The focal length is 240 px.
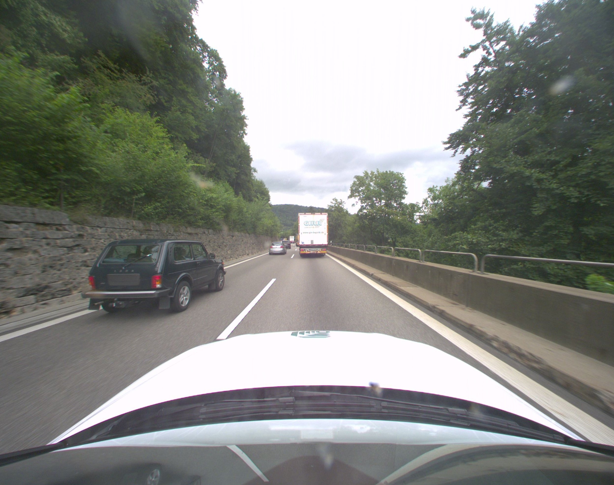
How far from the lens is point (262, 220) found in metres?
35.2

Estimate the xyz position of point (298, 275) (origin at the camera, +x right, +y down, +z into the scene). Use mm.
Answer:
(-384, 1455, 10604)

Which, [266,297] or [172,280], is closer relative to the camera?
[172,280]

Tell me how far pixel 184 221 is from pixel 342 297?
9995 millimetres

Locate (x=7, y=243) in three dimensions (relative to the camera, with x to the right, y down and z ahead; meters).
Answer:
(-6.33, 0.02, 5.04)

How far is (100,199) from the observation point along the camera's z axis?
7.91 meters

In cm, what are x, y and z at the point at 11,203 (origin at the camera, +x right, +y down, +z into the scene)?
(-648, -84, 522)

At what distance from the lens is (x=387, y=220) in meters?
29.1

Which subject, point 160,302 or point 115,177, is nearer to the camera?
point 160,302

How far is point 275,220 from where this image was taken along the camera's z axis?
49.8 metres

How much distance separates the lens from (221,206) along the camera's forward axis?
1628 centimetres

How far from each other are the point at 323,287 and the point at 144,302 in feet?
16.0

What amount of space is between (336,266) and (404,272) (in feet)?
20.0

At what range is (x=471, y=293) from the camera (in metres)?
4.88

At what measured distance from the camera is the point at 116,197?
8.54 meters

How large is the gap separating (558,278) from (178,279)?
12.3 metres

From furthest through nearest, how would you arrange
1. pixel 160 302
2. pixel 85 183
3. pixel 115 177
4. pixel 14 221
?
pixel 115 177 > pixel 85 183 > pixel 14 221 > pixel 160 302

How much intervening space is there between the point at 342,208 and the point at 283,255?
3174cm

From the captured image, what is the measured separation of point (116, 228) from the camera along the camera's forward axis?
26.5 ft

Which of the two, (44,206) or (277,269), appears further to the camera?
(277,269)

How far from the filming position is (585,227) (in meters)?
8.48

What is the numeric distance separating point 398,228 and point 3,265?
2962 cm

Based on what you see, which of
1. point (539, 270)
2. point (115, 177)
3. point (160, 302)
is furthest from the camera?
point (539, 270)
